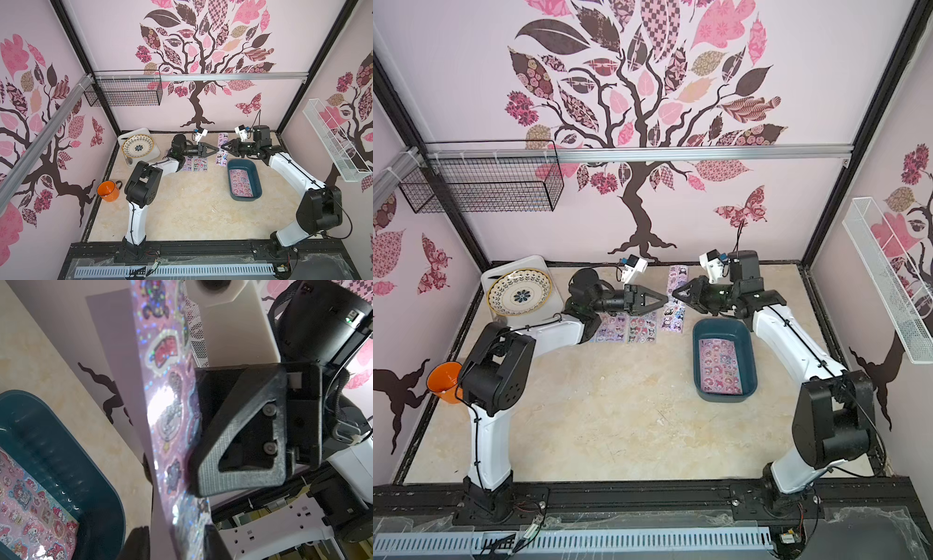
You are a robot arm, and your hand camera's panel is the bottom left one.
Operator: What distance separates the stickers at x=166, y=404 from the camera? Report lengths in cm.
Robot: 8.7 cm.
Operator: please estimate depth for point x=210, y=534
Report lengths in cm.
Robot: 8.9 cm.
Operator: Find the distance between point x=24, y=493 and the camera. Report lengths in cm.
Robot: 29.8 cm.
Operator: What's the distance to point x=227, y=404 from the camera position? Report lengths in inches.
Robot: 5.0 in.
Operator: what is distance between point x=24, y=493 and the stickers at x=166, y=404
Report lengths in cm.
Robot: 30.2 cm.
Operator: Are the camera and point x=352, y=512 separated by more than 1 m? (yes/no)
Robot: No.
